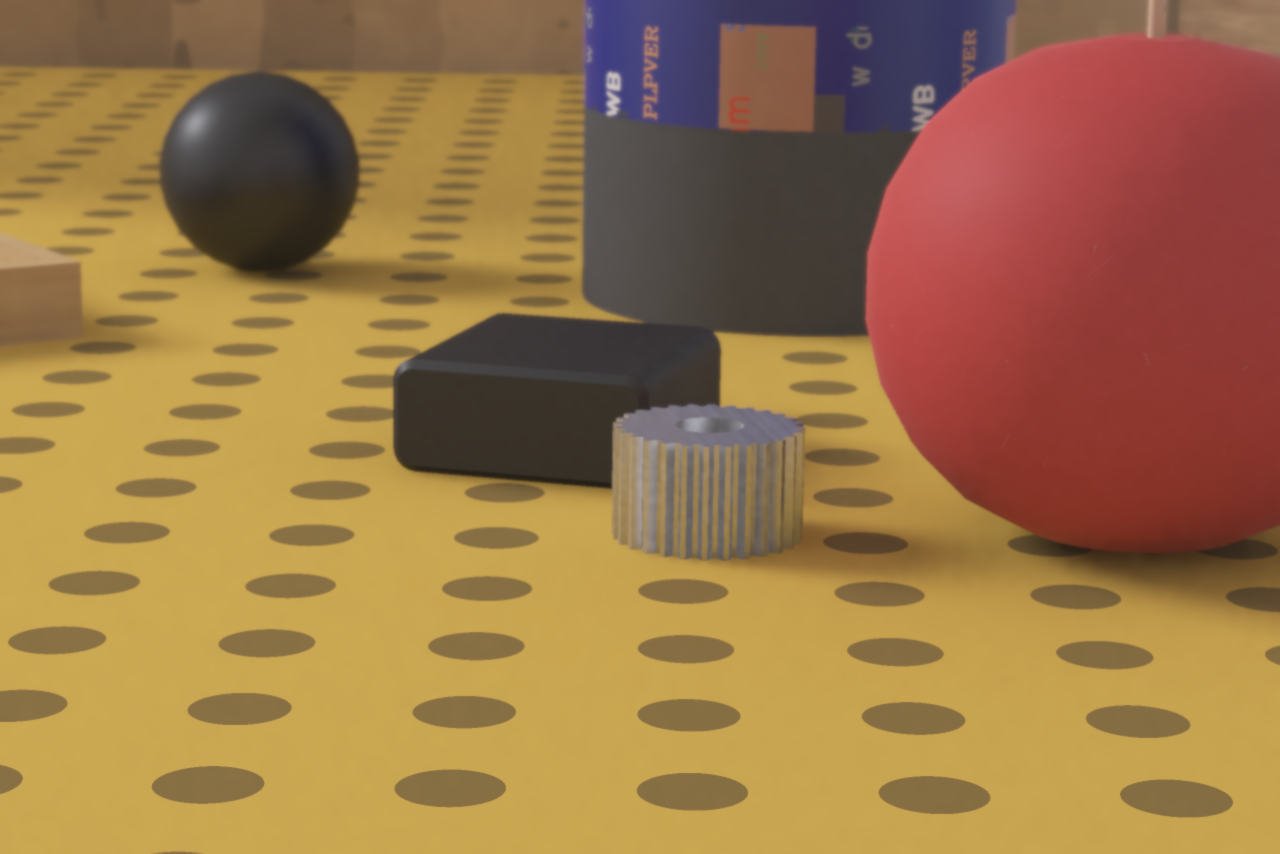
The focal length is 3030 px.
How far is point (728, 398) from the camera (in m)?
0.536
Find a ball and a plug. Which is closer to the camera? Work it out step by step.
Ball: pixel (259, 171), depth ≈ 62.9 cm
Plug: pixel (543, 394), depth ≈ 46.9 cm
Compare the depths: 46.9 < 62.9
Closer to the camera: plug
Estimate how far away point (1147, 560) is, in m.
0.434
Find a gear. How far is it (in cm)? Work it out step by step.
Position in the image: (708, 482)
Opposite edges: (613, 481), (803, 483)
Span in pixels = √((803 - 613)² + (483 - 481)²) = 190 px
Real span ≈ 2.7 cm
Depth = focal length · real span / span in pixels = 3030 · 2.7 / 190 = 43.1 cm
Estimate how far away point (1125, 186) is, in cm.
40.1
